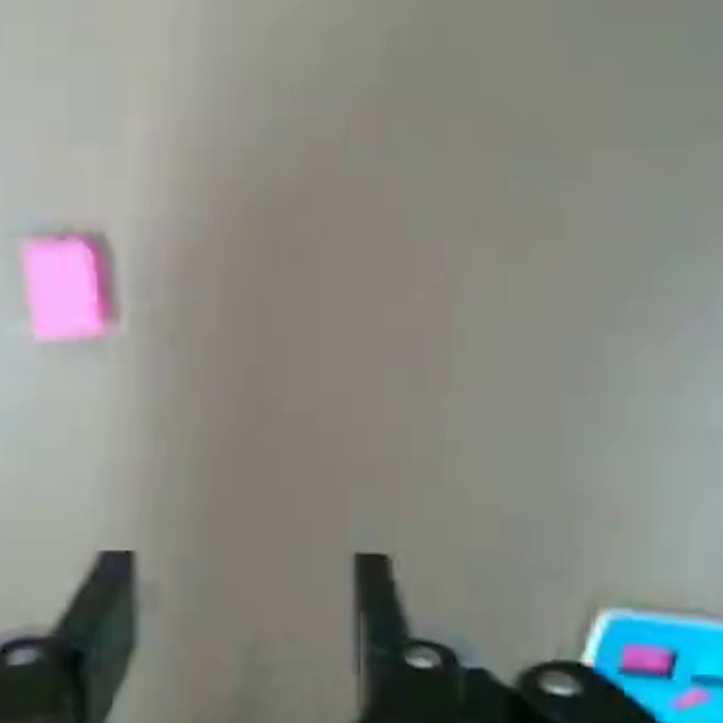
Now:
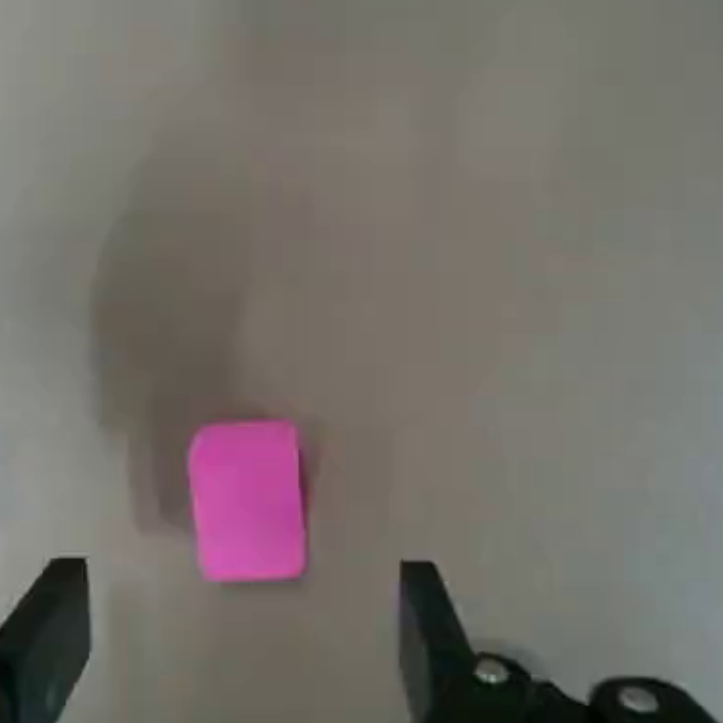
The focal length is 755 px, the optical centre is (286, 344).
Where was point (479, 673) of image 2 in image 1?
on the gripper
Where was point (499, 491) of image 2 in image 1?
[222, 278]
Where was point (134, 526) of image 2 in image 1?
out of view
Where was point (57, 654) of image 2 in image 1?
on the gripper
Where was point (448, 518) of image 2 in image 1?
[192, 297]
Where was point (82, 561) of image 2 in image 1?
on the gripper
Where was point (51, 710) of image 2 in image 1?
on the gripper
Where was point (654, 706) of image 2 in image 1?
on the gripper
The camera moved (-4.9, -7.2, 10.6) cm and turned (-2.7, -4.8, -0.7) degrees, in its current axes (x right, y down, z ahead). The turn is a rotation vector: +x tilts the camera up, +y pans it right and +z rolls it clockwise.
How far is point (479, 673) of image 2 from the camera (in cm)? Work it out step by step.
Match in image 1: it moves with the camera, so can't triangulate
Estimated depth ~ 10.1 cm
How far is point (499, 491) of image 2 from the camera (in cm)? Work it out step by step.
Match in image 1: (222, 278)
Lens distortion: small
Corrected for the turn = (222, 278) rotated by (2.7, 4.8, 0.7) degrees = (286, 242)
Shift in y = 242 - 491 = -249 px
Pixels from centre = 242 - 344 = -102 px
Depth = (focal length * move down - pixels from centre * move ahead) / shift = (755 * (-7.2) - (-102) * 10.6) / (-249) = (-5436 - (-1081.2)) / (-249) = -4354.8 / (-249) = 17.5 cm
